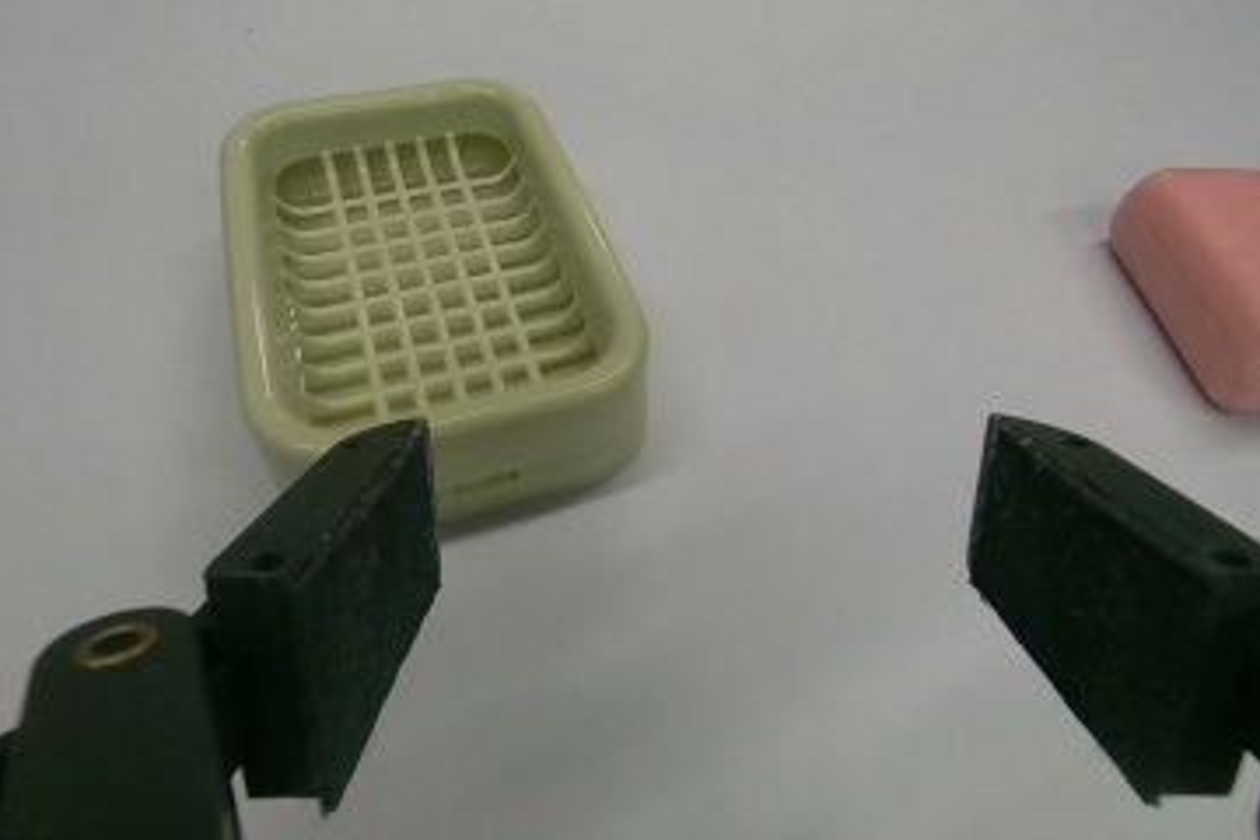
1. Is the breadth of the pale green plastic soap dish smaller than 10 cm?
yes
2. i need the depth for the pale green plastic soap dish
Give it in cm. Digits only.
18.7
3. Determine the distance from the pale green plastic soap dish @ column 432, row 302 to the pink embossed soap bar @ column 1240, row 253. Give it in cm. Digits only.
21.3
